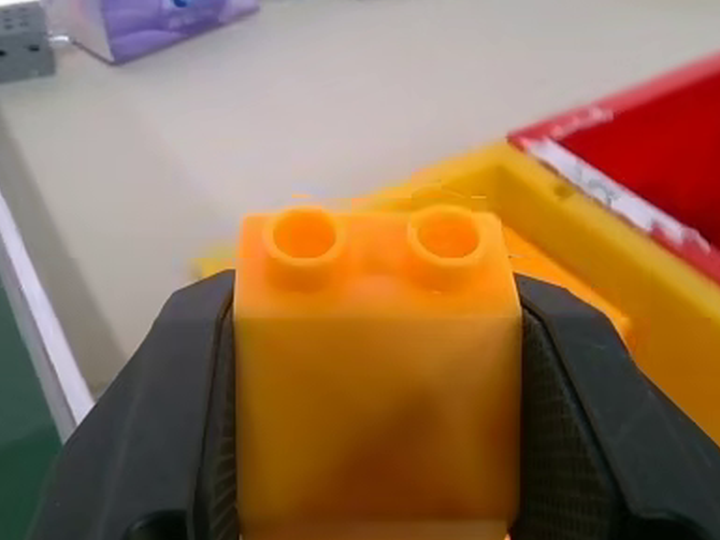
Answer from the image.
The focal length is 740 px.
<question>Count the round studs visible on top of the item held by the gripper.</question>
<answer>There are two round studs visible on top.</answer>
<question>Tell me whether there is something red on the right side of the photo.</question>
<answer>Yes, there is.</answer>
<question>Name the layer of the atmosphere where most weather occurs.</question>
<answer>The troposphere</answer>
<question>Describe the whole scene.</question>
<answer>A gripper with dark fingers holds an orange toy brick up close to the camera. Behind it is a pale surface with yellow and red bin-like objects on the right and a purple and white object at the top left. A green area with a pale edge is visible at the lower left.</answer>
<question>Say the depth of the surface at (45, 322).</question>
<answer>200 millimeters</answer>
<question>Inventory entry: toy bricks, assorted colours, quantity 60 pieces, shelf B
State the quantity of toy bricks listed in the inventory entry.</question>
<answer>The entry lists 60 pieces.</answer>
